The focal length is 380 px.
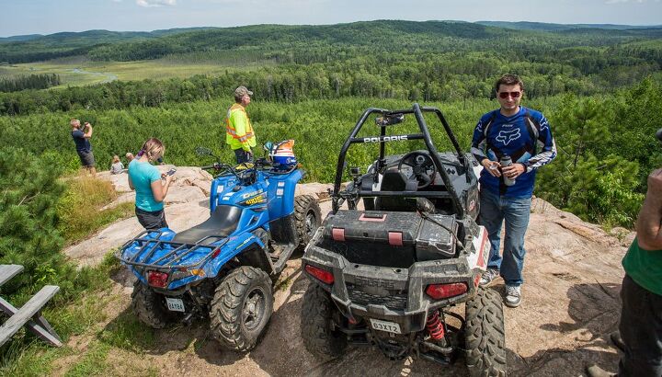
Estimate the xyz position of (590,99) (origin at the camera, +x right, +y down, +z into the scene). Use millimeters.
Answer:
(8926, -3049, 12938)

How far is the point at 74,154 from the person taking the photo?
25.4m

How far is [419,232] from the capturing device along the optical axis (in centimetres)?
276

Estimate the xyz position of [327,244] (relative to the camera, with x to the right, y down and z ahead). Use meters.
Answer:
(-0.03, 0.46, 3.11)

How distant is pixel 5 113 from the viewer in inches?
2419

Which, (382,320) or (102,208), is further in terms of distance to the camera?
(102,208)

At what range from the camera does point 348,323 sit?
3275 mm

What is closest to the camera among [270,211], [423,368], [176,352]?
[423,368]

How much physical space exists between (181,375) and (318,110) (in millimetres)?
66155

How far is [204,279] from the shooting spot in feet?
12.2

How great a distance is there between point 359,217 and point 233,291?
1609 millimetres

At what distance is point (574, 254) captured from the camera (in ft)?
16.8

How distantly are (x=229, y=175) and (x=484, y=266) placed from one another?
356cm

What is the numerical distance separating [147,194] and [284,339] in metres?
2.48

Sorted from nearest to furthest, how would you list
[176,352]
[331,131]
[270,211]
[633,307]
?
[633,307], [176,352], [270,211], [331,131]

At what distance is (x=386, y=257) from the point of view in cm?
288

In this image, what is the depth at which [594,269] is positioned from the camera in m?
4.66

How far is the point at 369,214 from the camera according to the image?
304 cm

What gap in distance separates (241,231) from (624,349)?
3598mm

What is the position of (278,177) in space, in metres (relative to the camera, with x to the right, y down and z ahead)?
(-0.74, -0.16, 5.27)

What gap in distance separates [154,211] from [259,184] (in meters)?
1.38

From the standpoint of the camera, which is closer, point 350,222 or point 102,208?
point 350,222
